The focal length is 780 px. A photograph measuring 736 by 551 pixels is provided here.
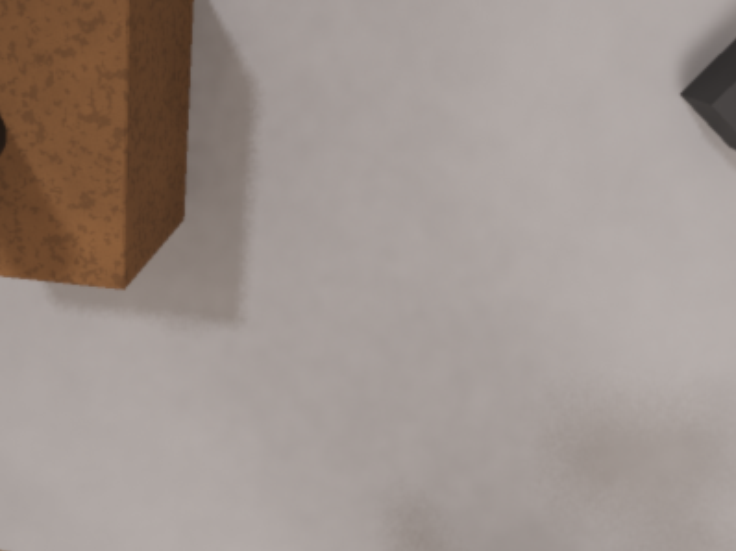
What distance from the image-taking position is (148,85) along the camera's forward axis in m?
0.279

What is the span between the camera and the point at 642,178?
1.161 feet

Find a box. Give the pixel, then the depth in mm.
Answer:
(63, 111), 258 mm

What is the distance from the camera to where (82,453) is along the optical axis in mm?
408

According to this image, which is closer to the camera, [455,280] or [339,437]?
[455,280]

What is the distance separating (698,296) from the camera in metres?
0.374

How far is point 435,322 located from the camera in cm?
38.0

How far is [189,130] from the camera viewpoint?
350 millimetres

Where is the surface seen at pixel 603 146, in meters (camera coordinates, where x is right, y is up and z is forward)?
(0.107, 0.058, 0.349)

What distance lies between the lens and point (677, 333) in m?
0.381

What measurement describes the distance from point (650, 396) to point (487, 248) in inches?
4.63

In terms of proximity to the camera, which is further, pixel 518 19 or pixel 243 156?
pixel 243 156

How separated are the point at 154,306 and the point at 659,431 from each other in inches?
10.33

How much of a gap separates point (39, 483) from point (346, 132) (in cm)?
24.3

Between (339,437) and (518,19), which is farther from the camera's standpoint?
(339,437)

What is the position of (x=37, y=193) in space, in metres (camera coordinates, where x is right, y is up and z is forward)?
(-0.111, 0.028, 0.267)

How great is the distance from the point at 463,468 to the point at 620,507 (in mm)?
89

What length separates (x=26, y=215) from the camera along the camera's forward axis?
0.270 meters
